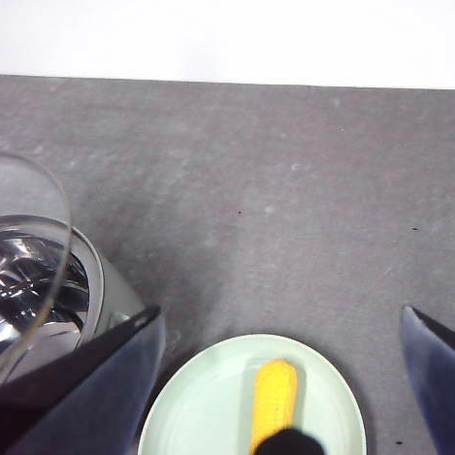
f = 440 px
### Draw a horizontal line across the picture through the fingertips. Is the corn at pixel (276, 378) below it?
Yes.

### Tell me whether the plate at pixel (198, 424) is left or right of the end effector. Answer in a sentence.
Measured against the claw, the plate at pixel (198, 424) lies left.

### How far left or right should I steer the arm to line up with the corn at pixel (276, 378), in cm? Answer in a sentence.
Compared with the fingertips, the corn at pixel (276, 378) sits off to the side by 0.5 cm left.

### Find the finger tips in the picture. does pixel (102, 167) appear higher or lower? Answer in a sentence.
Pixel (102, 167) is higher in the picture.

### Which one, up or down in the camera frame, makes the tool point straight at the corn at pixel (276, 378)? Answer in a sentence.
In the camera picture, the vertical way to aim at the corn at pixel (276, 378) is down.

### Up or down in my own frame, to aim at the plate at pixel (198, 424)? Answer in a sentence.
In the camera picture, the vertical way to aim at the plate at pixel (198, 424) is down.

